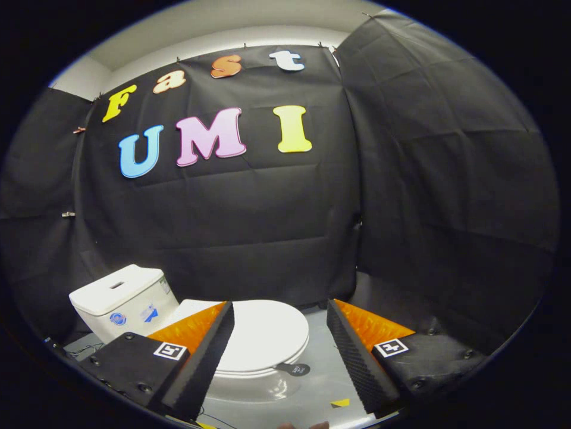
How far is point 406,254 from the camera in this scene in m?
0.727

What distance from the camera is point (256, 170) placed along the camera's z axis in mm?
932

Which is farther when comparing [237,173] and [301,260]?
[301,260]

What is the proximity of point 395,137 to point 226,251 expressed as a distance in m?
1.060

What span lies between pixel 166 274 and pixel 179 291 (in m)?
0.145

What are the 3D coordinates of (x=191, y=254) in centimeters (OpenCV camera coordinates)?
(-52.2, 25.2, 95.8)

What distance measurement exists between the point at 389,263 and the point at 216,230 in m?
0.915

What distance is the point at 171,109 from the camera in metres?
0.829

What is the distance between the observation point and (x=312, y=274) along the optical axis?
1053 millimetres

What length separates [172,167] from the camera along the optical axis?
88.0cm

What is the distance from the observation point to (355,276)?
1.097 m

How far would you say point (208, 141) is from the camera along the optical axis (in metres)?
0.887

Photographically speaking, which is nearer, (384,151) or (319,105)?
(384,151)

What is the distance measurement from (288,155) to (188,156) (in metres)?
0.534

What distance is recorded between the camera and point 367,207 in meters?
0.953

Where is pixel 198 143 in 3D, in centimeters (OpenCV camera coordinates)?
(-46.3, -43.8, 88.2)

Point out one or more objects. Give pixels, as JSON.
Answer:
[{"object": "grey floor", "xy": [313, 393]}, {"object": "yellow scrap", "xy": [339, 403]}, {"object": "small dark tag", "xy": [300, 369]}, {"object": "tank", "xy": [125, 301]}, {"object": "toilet lid", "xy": [267, 336]}]

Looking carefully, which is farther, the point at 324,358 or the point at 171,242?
the point at 171,242
